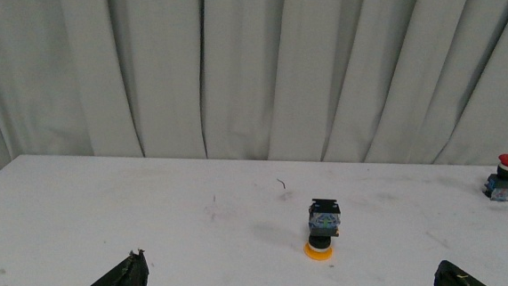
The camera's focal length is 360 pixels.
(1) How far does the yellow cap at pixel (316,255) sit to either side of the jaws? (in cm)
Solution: right 7.4
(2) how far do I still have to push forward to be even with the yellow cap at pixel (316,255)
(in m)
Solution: 0.280
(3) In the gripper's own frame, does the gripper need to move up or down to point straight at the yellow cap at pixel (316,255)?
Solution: down
